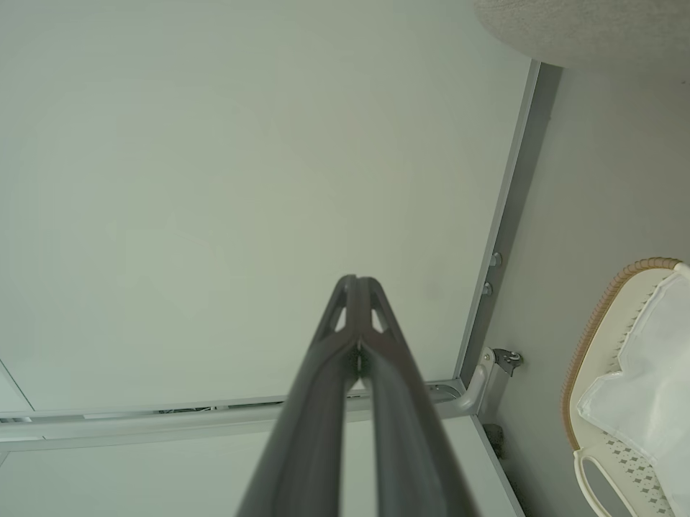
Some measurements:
**Question:** How far from the camera would you say the spot at (272, 301) is in metres?
**Answer:** That's 0.806 metres.

**Question:** Which is closer: the spot at (447, 386), the spot at (116, 207)?
**Answer:** I'd say the spot at (116, 207).

**Question:** In this picture, how far from the camera is the spot at (155, 490) in metres?
**Answer:** Its depth is about 0.722 metres.

**Question:** Less than 1 metre between the lens and the spot at (564, 340)? Write 1 for yes and 0 for no.
**Answer:** 1

**Question:** I want to know how far the spot at (546, 480) is from the camera. (in metres)
**Answer:** Maybe 0.706 metres.

**Question:** Based on this photo, what's the distance between the spot at (564, 340) and the spot at (116, 207) in metres?
**Answer:** Somewhere around 0.915 metres.

**Question:** Calculate the distance from the spot at (447, 386) to the spot at (155, 490). (in metres)
**Answer:** My estimate is 0.786 metres.

**Question:** Along the viewing direction, how far away is the spot at (319, 40) in metres?
**Answer:** The camera is 0.605 metres from the spot at (319, 40).

